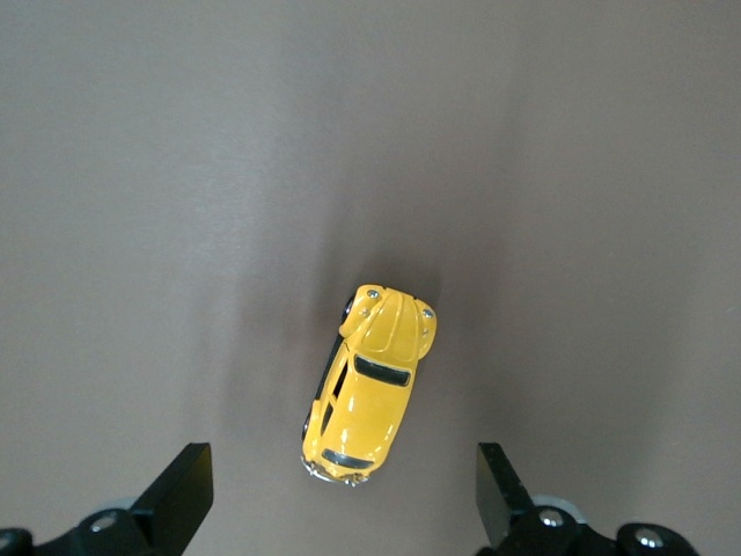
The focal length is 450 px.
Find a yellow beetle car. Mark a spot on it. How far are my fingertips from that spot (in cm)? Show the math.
Where the fingertips would meet: pixel (345, 452), depth ≈ 16.4 cm
Yellow beetle car: pixel (387, 327), depth ≈ 22.6 cm
Ahead = object depth - fingertip depth = 22.6 - 16.4 = 6.2 cm
Right of the fingertips ≈ 1.7 cm
Down from the fingertips ≈ -4.0 cm
Total distance = √(ahead² + right² + down²) = √(6.2² + 1.7² + (-4.0)²) = 7.6 cm
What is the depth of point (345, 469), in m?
0.231
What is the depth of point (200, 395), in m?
0.241
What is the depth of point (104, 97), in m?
0.217
